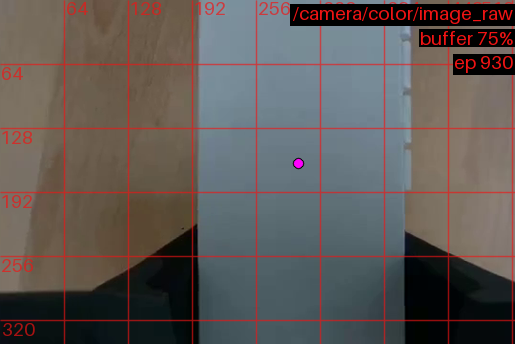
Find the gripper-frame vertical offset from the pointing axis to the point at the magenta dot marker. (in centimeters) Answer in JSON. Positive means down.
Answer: {"down_cm": -3.2}
